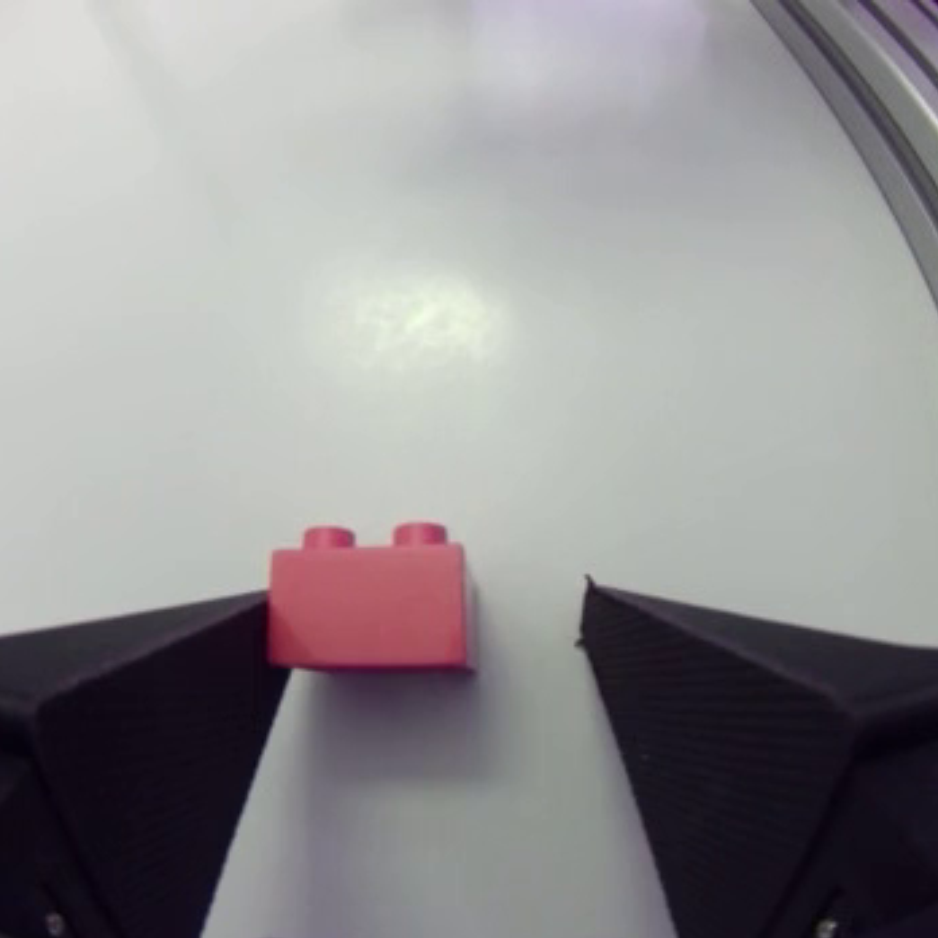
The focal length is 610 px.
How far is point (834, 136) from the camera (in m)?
0.163
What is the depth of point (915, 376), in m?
0.126
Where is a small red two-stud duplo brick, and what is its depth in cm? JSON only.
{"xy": [373, 599], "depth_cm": 9.3}
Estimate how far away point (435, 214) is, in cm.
16.2
